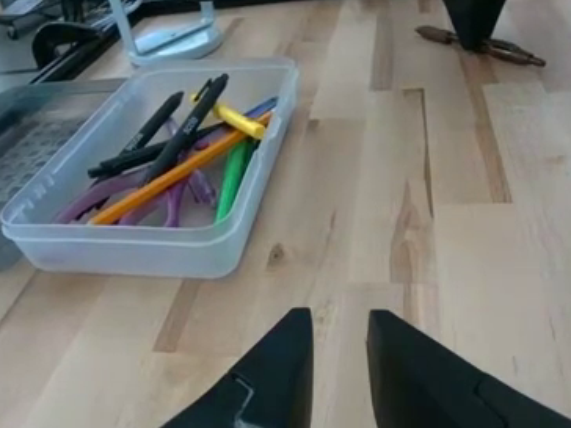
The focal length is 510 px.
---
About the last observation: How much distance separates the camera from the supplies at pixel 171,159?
I'd say 32 centimeters.
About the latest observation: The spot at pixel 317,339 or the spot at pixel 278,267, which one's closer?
The spot at pixel 317,339, by the look of it.
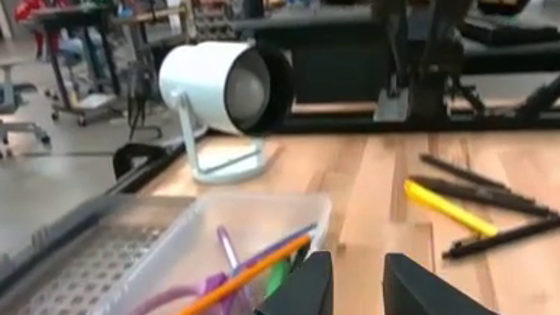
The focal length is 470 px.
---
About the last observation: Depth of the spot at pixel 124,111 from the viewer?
Approximately 372 centimeters.
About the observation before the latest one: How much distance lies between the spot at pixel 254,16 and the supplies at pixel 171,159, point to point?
roughly 36 centimeters
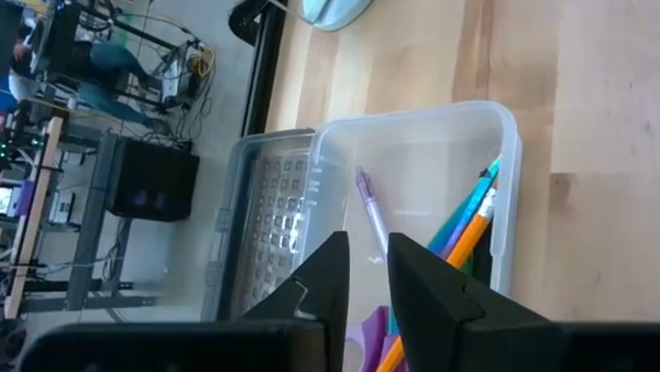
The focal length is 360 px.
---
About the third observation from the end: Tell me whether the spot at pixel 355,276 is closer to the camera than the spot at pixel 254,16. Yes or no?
yes
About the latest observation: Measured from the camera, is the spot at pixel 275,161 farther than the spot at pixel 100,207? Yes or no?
no
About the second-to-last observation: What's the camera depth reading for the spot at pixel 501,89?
About 82 centimeters.
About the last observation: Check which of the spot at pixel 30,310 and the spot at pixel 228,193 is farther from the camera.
The spot at pixel 30,310 lies farther out.
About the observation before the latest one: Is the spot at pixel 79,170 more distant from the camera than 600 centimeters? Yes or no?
no
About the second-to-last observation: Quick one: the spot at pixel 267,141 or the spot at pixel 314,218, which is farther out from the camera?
Probably the spot at pixel 267,141.
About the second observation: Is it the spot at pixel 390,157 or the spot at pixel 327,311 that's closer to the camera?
The spot at pixel 327,311 is nearer.
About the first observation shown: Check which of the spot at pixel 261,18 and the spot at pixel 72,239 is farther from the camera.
The spot at pixel 261,18 lies farther out.
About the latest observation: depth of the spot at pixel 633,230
Roughly 15 centimeters from the viewpoint.
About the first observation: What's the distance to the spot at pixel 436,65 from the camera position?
44 centimeters, roughly.
